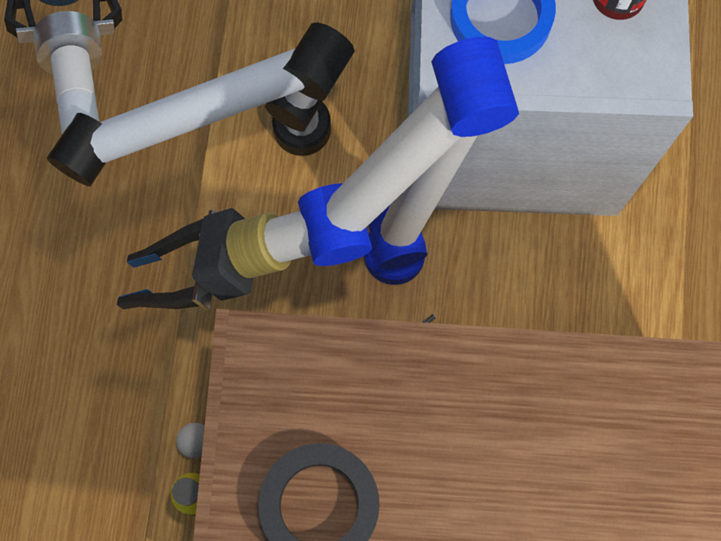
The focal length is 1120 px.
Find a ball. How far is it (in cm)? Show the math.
Pixel: (191, 440)
Edge pixels: (188, 457), (191, 423)
Apparent size = √((191 − 188)² + (457 − 423)²) = 34 px
Physical size ≈ 4.0 cm
Depth = focal length × physical size / apparent size = 1120 × 4.0 / 34 = 131.8 cm
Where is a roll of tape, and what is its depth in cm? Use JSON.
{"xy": [313, 459], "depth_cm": 107.6}
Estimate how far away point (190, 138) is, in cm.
225.0
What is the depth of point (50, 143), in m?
2.25
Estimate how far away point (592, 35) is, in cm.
114.6
